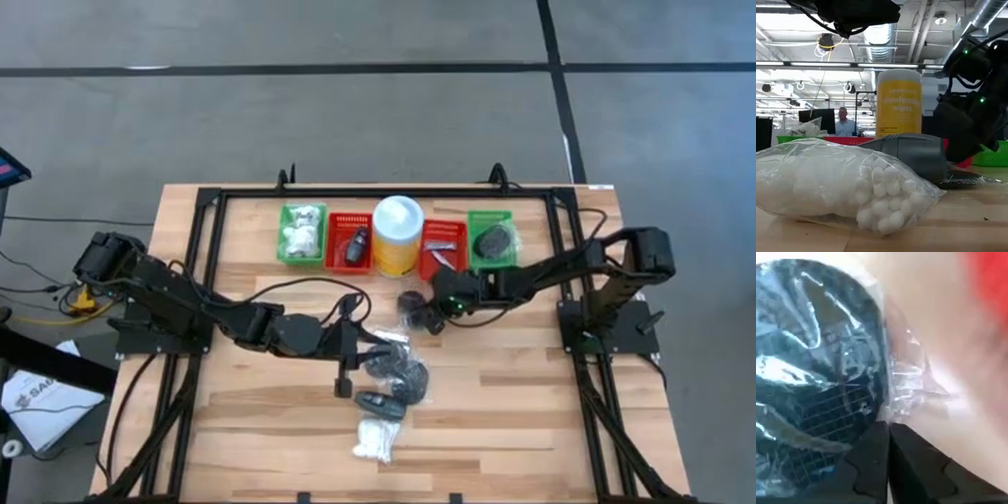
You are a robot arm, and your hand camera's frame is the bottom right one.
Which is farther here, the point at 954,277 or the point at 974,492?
the point at 954,277

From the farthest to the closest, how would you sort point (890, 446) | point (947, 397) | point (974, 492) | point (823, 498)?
point (947, 397) → point (890, 446) → point (974, 492) → point (823, 498)

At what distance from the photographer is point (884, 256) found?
4.91 inches

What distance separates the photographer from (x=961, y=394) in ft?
0.357

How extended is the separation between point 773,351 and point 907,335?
5.0 centimetres

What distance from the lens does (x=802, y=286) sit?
116mm

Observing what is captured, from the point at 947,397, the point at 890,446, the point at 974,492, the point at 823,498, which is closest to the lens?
the point at 823,498

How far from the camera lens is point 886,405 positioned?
0.360ft

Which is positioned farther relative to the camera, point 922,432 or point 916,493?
point 922,432

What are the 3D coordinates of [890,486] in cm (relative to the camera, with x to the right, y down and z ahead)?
(0.3, 3.2, 9.4)

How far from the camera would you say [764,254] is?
13.4 cm

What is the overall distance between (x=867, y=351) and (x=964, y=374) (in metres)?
0.034

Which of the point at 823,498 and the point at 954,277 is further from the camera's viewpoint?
the point at 954,277

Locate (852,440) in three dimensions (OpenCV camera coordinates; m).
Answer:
(-0.010, 0.021, 0.108)

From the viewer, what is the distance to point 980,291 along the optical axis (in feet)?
0.378

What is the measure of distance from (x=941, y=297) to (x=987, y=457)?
58mm

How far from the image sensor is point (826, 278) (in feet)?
0.384

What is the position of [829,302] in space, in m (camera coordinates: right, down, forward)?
(-0.020, -0.028, 0.116)

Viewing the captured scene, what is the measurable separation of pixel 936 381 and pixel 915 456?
1.53 inches

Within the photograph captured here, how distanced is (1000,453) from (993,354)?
0.109 feet

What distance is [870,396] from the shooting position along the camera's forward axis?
4.31 inches

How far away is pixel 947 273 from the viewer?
0.391 feet

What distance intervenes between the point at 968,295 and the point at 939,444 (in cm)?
5.5
